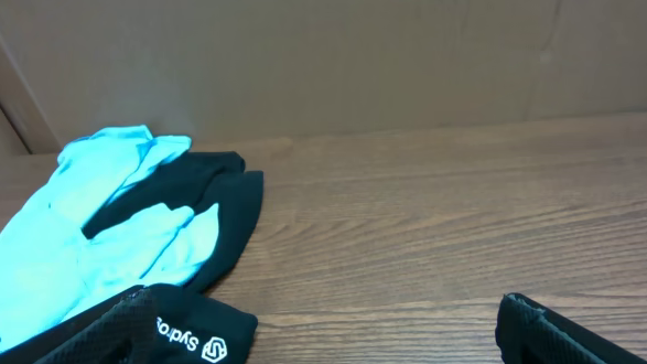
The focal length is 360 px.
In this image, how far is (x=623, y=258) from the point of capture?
0.322 m

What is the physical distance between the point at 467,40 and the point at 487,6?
0.168 ft

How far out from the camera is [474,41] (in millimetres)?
535

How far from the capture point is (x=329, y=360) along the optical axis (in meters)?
0.262

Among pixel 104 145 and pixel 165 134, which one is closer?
pixel 104 145

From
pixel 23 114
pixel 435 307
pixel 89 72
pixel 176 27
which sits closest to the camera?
pixel 435 307

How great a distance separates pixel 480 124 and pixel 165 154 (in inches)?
20.51

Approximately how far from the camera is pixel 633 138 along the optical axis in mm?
524

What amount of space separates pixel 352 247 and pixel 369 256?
22mm

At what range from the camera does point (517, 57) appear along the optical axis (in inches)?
21.71

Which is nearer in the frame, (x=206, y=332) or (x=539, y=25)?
(x=206, y=332)

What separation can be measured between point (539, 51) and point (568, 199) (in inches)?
10.58

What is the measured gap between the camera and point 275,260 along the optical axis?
35.7 centimetres

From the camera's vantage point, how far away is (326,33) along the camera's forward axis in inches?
20.57

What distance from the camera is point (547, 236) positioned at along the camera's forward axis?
354mm

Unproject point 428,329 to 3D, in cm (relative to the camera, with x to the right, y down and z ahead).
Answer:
(8.1, 11.4, 27.7)

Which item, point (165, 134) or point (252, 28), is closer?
point (252, 28)

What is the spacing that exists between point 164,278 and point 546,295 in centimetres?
33.0

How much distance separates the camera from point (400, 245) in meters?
0.362

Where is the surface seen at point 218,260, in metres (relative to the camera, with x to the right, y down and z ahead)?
(-0.101, 0.076, 0.348)

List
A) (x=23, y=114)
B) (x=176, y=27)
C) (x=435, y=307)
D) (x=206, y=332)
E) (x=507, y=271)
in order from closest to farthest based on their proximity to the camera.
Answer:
(x=206, y=332) → (x=435, y=307) → (x=507, y=271) → (x=176, y=27) → (x=23, y=114)

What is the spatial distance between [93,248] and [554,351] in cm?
41.6

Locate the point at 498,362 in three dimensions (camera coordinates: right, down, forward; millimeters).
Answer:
(124, 127, 249)
